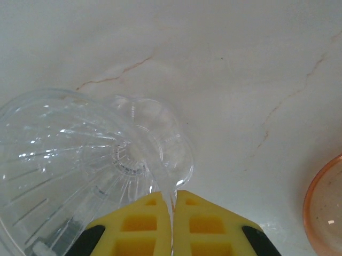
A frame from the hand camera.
### I'd like the distance from the camera to the point at (336, 57). Roughly is fine.
Around 146 mm.

### What distance separates the point at (233, 234) from the camera? Roughly is fine.
Around 59 mm.

### How far from the point at (38, 54) is the point at (28, 43)? Roughly is fine.
Around 13 mm.

### The point at (38, 54) — depth? Roughly is fine.
Around 179 mm.

